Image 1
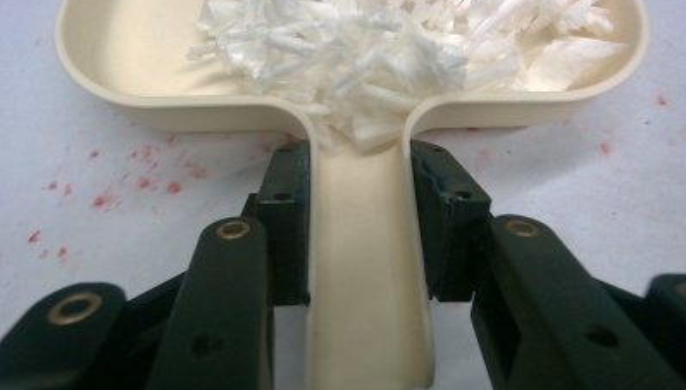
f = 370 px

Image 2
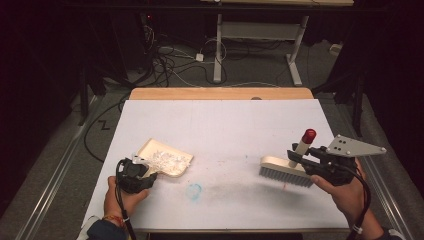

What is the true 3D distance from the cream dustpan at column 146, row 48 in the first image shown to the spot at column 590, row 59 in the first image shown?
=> Best guess: 14 cm.
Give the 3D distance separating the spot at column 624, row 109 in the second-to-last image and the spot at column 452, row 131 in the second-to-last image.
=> Looks like 6 cm.
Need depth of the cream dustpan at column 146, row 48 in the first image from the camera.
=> Roughly 12 cm from the viewpoint.
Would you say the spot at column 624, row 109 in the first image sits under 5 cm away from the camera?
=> no
